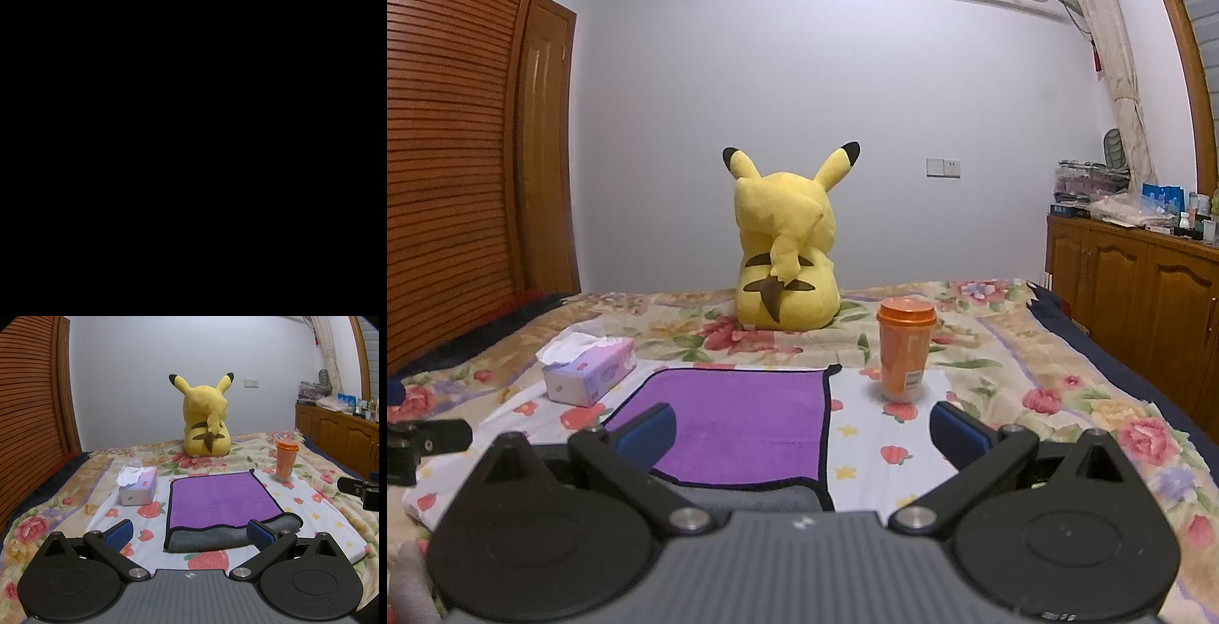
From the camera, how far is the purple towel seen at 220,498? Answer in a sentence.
The purple towel seen at 220,498 appears at a camera distance of 49 centimetres.

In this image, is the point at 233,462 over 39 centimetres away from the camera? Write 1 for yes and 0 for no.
1

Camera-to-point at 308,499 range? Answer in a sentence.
Relative to the camera, the point at 308,499 sits at a depth of 45 centimetres.

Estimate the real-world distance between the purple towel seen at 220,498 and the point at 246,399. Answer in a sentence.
The vector from the purple towel seen at 220,498 to the point at 246,399 has a length of 159 centimetres.

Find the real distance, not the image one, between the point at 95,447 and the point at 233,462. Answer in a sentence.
A string stretched from the point at 95,447 to the point at 233,462 would measure 167 centimetres.

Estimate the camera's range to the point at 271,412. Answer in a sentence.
The camera sees the point at 271,412 at a depth of 176 centimetres.

